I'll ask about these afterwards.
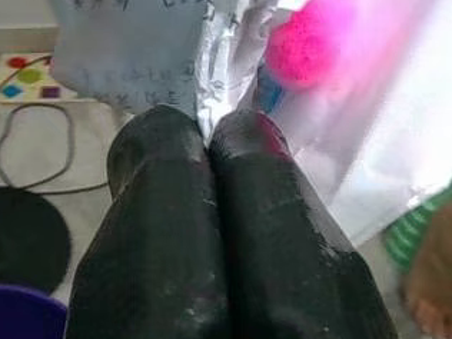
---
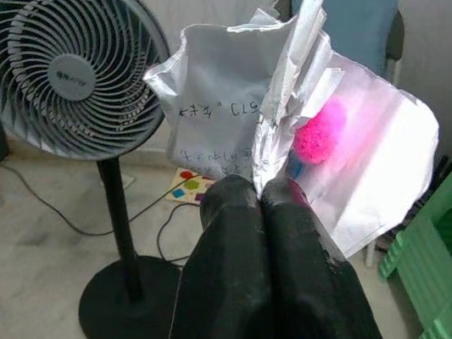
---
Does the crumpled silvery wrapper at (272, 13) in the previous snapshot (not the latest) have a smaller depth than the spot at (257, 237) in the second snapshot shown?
no

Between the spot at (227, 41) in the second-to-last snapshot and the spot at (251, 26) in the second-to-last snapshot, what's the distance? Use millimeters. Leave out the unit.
6

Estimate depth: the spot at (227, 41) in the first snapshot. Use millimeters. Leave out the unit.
102

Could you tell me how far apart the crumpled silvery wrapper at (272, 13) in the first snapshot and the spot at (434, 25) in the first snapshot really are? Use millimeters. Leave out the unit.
35

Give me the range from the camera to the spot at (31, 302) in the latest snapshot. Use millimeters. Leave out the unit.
906

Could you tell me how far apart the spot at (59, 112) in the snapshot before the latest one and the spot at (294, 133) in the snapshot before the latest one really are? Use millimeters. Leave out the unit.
1196

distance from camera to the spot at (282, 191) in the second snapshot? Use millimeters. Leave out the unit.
95

